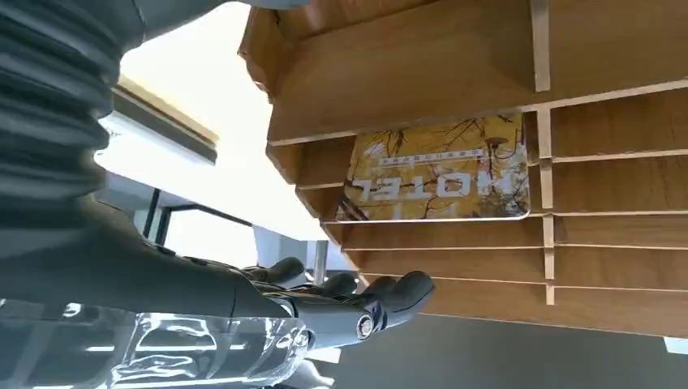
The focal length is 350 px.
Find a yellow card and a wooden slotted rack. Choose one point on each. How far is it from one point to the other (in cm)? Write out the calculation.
Yellow card: at (439, 170), depth ~ 10.0 cm
Wooden slotted rack: at (487, 73), depth ~ 10.5 cm
Difference across the image ~ 3.4 cm
Depth difference = 10.5 - 10.0 = 0.5 cm
Distance = sqrt(difference across the image**2 + depth difference**2) = sqrt(3.4**2 + 0.5**2) = 3.4 cm
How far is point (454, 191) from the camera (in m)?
0.09
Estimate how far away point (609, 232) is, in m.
0.14
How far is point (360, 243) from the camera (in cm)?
18.7
